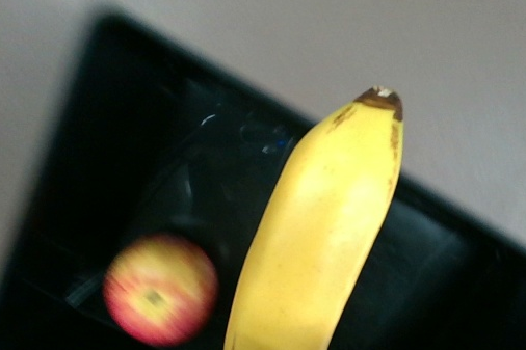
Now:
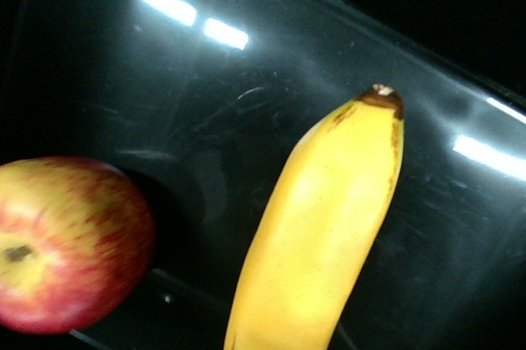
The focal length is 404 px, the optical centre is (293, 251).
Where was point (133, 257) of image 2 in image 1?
[212, 294]
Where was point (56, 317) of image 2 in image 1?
[173, 330]
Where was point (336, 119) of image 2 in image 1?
moved
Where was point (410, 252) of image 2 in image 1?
[364, 285]
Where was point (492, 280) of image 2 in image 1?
[409, 300]
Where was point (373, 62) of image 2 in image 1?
hidden
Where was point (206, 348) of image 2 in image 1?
hidden
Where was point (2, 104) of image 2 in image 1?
[112, 196]
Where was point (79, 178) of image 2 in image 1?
[185, 252]
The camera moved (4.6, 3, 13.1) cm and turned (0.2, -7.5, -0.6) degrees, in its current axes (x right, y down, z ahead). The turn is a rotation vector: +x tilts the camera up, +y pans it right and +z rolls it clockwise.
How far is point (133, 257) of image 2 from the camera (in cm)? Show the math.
In image 1: (212, 294)
Lens distortion: small
Corrected for the turn = (212, 294) rotated by (-0.2, 7.5, 0.6) degrees = (265, 294)
Disparity in x = 265 - 133 = 132 px
Pixels from centre = 265 - 293 = -28 px
Depth = (focal length * move right - pixels from centre * move ahead) / disparity = (404 * 4.6 - (-28) * 13.1) / 132 = (1858.4 - (-366.8)) / 132 = 2225.2 / 132 = 16.9 cm
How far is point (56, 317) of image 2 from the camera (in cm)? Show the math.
In image 1: (173, 330)
Lens distortion: small
Corrected for the turn = (173, 330) rotated by (-0.2, 7.5, 0.6) degrees = (228, 328)
Disparity in x = 228 - 56 = 172 px
Pixels from centre = 228 - 293 = -65 px
Depth = (focal length * move right - pixels from centre * move ahead) / disparity = (404 * 4.6 - (-65) * 13.1) / 172 = (1858.4 - (-851.5)) / 172 = 2709.9 / 172 = 15.8 cm
